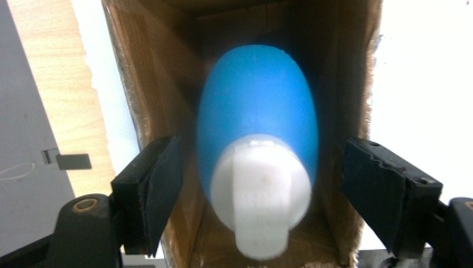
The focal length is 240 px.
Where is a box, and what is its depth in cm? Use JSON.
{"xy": [173, 35], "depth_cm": 15.3}
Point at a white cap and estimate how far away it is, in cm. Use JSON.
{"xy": [260, 187], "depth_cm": 6.9}
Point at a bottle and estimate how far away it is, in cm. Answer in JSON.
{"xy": [258, 131], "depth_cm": 7.8}
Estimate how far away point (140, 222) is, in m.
0.067
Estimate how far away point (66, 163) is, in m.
0.302
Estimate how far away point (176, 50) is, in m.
0.157
